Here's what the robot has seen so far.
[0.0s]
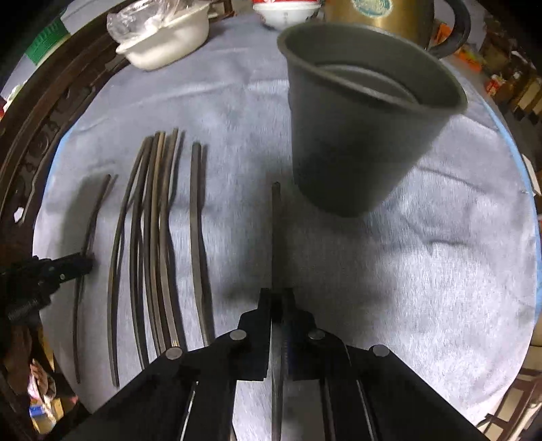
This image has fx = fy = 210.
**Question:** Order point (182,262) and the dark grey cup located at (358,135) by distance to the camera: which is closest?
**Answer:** the dark grey cup located at (358,135)

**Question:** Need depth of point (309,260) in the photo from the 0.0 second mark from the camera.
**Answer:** ~13 centimetres

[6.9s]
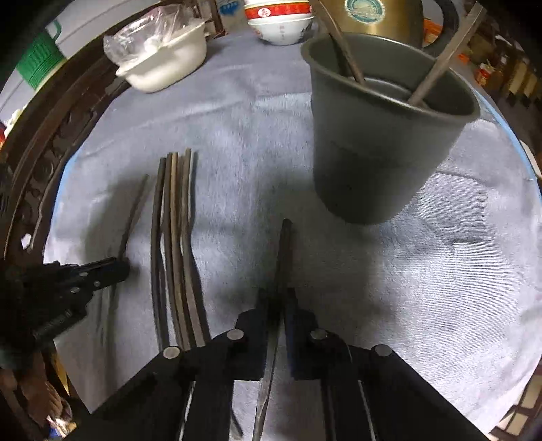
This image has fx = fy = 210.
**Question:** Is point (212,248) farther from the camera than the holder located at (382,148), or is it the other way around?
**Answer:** point (212,248)

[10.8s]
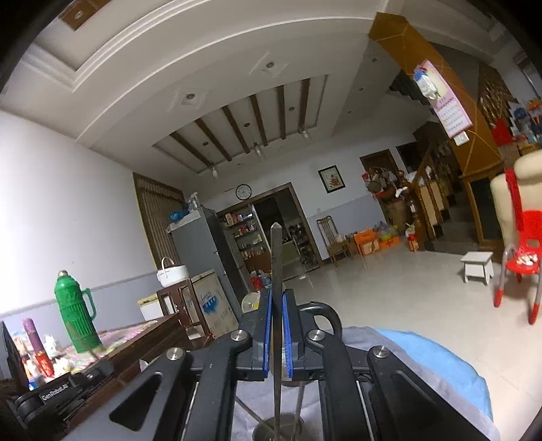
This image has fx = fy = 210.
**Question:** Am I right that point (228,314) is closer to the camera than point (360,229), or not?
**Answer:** yep

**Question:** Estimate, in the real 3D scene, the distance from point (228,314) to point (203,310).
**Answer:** ~64 centimetres

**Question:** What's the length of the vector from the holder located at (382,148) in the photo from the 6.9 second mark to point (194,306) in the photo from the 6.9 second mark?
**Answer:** ~14 centimetres

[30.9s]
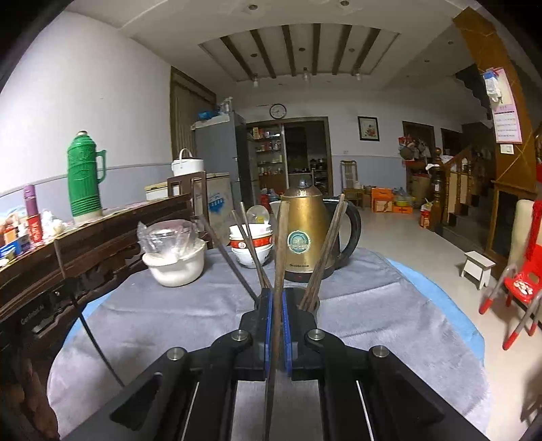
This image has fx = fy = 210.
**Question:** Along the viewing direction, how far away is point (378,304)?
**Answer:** ~36 centimetres

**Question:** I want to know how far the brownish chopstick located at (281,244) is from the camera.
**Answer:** ~13 centimetres

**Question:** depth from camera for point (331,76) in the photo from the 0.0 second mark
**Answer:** ~4 centimetres

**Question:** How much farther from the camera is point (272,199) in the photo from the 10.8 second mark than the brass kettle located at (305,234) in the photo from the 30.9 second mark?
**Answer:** 440 centimetres

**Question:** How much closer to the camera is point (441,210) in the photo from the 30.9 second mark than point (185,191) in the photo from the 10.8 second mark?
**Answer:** 177 centimetres

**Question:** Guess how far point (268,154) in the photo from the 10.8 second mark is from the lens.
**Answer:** ~427 centimetres

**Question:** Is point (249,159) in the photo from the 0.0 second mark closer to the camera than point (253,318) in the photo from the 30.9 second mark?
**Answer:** nope

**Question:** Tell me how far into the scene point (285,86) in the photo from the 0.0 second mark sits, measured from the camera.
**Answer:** ~17 centimetres

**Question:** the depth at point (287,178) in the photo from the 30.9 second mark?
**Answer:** ~455 centimetres

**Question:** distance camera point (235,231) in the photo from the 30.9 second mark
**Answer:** ~55 centimetres

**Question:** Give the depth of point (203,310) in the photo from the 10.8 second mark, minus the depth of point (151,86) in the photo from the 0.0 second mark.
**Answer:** 168 centimetres

